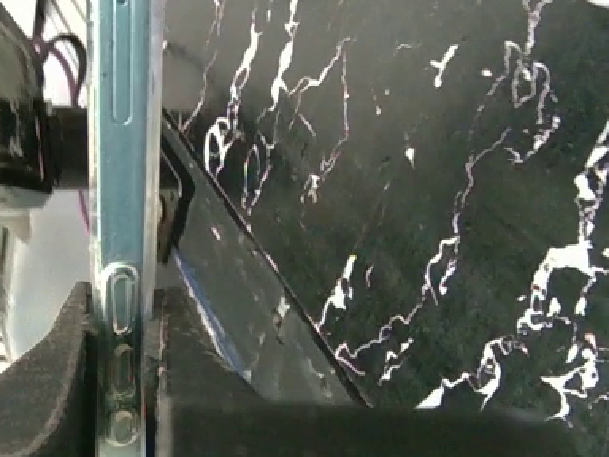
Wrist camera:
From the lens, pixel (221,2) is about 0.387 meters away.
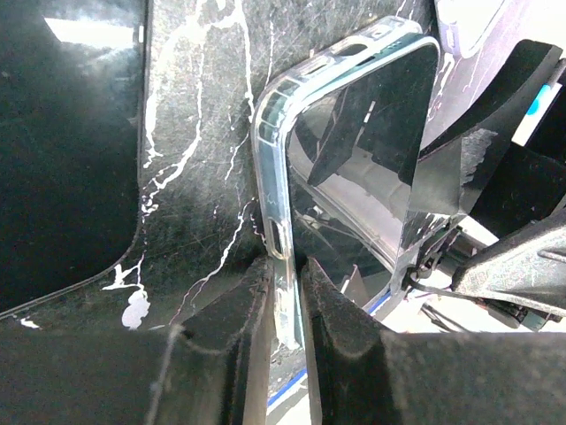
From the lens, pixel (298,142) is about 0.104 meters away.
